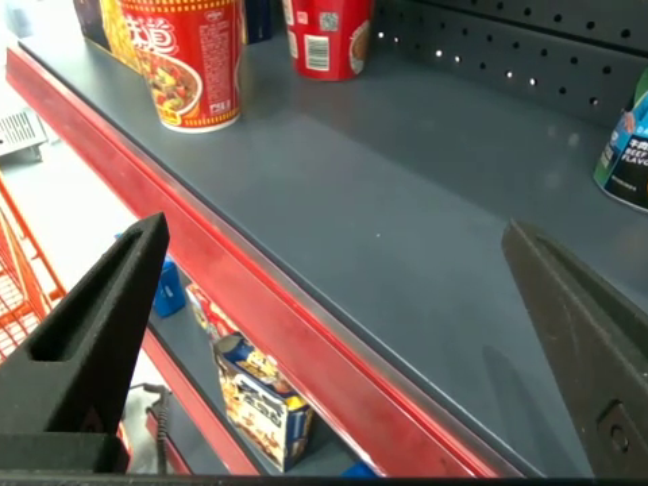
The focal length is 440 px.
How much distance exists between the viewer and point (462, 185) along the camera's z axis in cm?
31.2

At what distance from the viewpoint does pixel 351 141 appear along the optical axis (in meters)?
0.354

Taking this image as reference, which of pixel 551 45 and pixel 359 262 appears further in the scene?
pixel 551 45

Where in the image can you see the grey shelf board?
(419, 231)

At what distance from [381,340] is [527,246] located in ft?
0.401

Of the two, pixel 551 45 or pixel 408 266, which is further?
pixel 551 45

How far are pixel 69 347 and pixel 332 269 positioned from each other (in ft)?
0.600

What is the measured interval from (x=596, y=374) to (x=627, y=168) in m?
0.257

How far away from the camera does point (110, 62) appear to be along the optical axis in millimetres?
454

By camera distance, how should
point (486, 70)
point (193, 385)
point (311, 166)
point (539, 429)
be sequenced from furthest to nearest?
point (193, 385) > point (486, 70) > point (311, 166) > point (539, 429)

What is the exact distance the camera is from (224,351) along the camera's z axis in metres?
0.496

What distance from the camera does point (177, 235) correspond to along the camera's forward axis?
1.031 feet

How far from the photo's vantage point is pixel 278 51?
0.481 meters

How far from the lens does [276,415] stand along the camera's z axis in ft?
1.519

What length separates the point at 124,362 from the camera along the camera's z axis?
0.092 meters

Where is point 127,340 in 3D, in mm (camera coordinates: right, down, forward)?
(-42, 21, 93)

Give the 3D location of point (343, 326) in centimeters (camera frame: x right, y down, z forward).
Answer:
(1.0, 4.3, 23.2)

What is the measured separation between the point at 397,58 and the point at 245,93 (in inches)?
7.01
